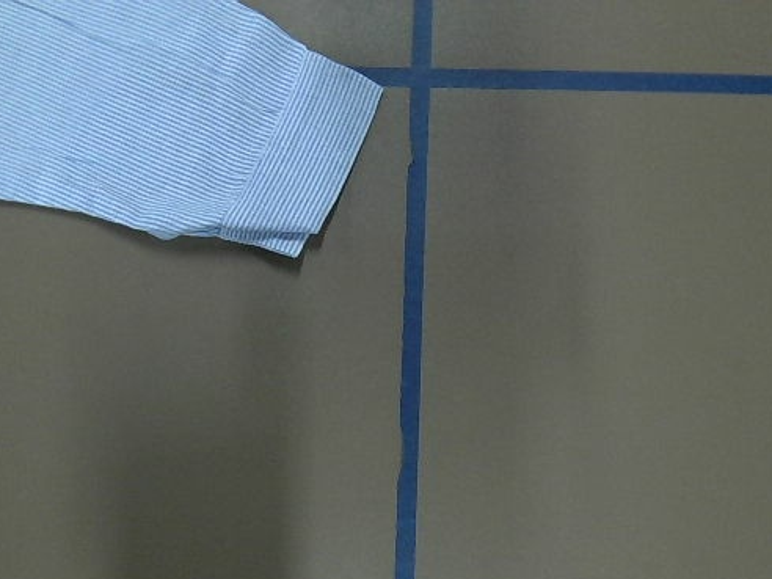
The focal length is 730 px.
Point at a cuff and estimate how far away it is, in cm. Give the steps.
Position in the image: (283, 204)
Opposite edges: (261, 246), (350, 69)
Apparent size = sqrt((350 - 261)^2 + (246 - 69)^2) = 198 px
Actual size: about 10.2 cm
Distance from the camera = focal length * actual size / apparent size = 730 * 10.2 / 198 = 37.6 cm
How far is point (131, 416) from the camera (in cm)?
36.8
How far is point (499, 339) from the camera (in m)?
0.366
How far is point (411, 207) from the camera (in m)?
0.370
